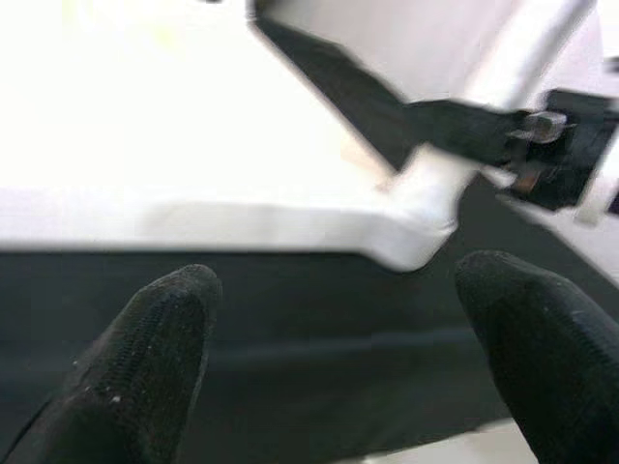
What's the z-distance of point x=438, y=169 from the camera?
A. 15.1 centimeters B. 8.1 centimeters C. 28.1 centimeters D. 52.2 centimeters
C.
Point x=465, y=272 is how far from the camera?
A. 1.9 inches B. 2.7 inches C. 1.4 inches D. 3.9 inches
D.
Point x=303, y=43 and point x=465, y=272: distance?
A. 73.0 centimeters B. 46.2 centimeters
A.
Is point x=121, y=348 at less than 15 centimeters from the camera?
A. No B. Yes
B.
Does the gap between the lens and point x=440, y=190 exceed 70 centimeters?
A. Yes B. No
B.
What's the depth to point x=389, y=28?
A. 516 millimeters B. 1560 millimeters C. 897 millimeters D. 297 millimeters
C.
